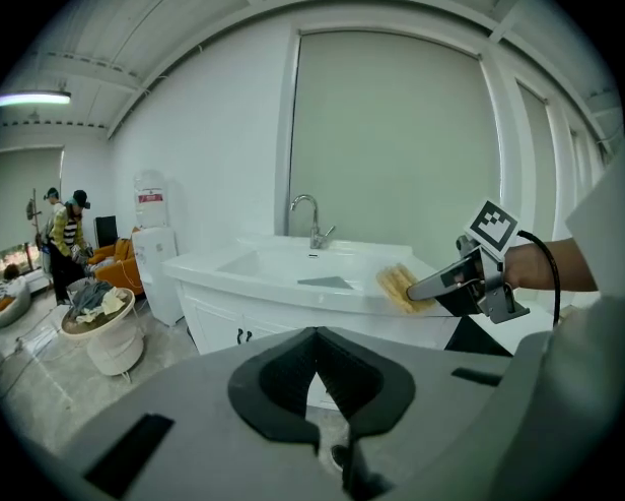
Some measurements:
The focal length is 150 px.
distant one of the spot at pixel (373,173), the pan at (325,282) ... The spot at pixel (373,173)
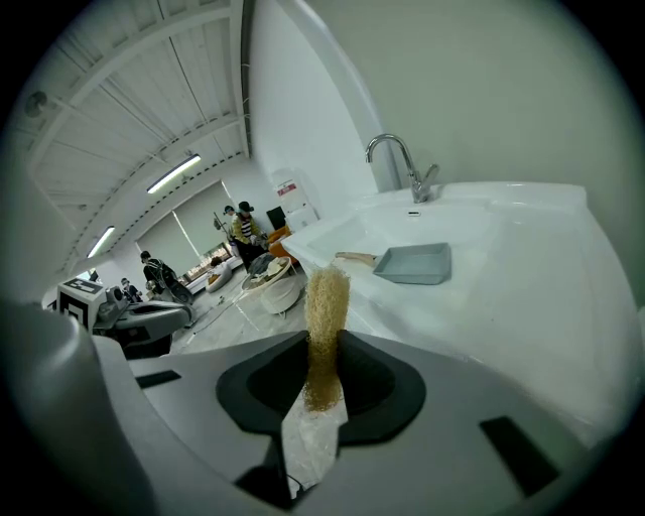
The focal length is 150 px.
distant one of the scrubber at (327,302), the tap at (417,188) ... The tap
